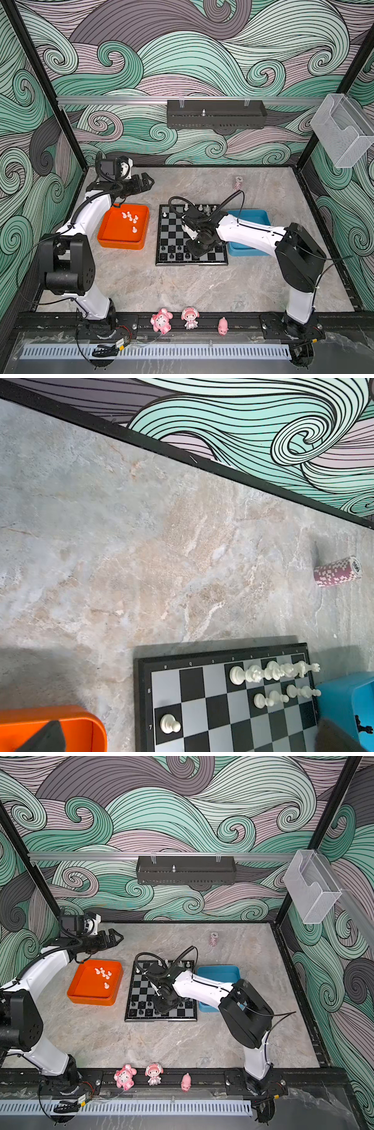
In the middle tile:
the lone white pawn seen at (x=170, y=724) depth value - 25.9 centimeters
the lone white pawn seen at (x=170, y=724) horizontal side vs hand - Left
